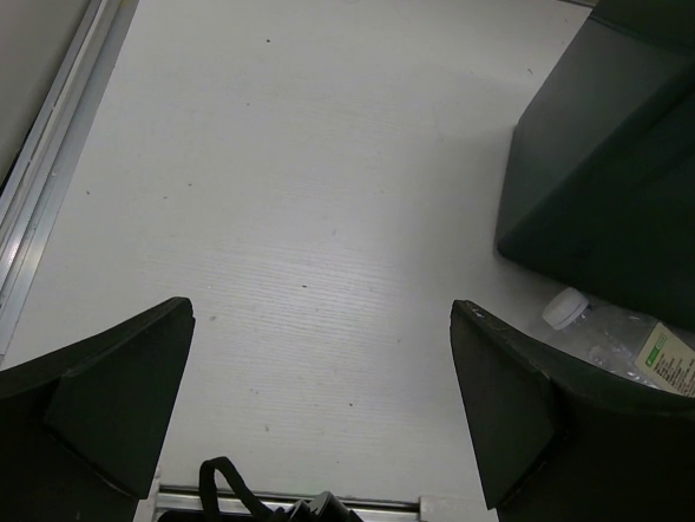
Prompt: what depth is point 638,112 at
Response: 0.286 meters

Prompt: Is point 59,435 at less than 0.1 meters from the camera?
Response: yep

Prompt: please estimate depth for point 109,298
Response: 0.393 meters

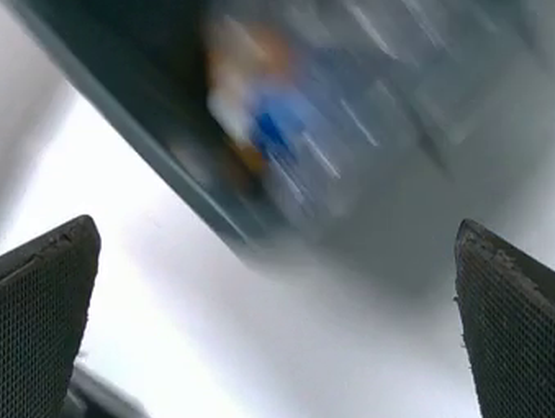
Prompt: what depth is point 113,415 at
Response: 0.677 meters

Prompt: Is point 408,284 at less than 0.9 meters from the camera?
Response: yep

Prompt: please estimate depth for point 275,300
Response: 0.651 meters

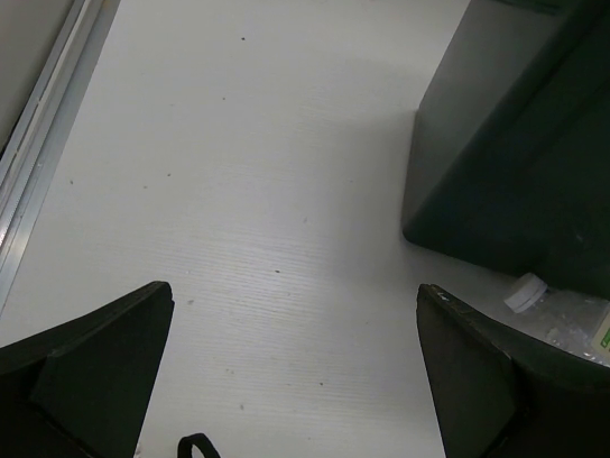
Prompt: what depth is point 425,209 at
Response: 0.410 meters

Prompt: Is point 428,309 at less than 0.06 meters from the camera?
Response: nope

Prompt: please estimate depth for point 119,346
Response: 0.109 meters

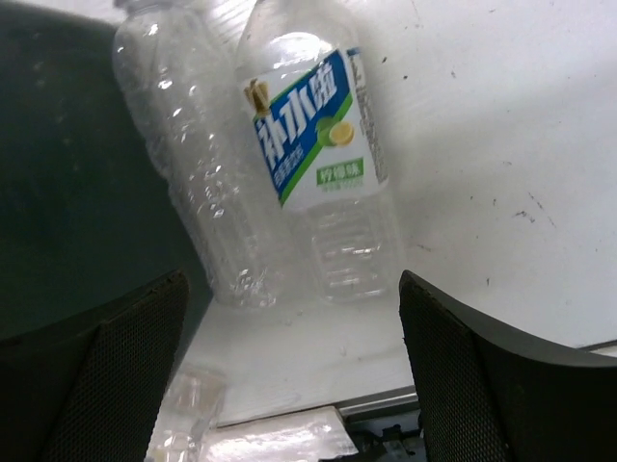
Prompt: what depth is point 476,27 at
Response: 0.210 meters

Prompt: Is point 233,444 at less than 0.3 meters from the camera?
Response: nope

Prompt: please estimate depth for point 480,225
Response: 0.261 meters

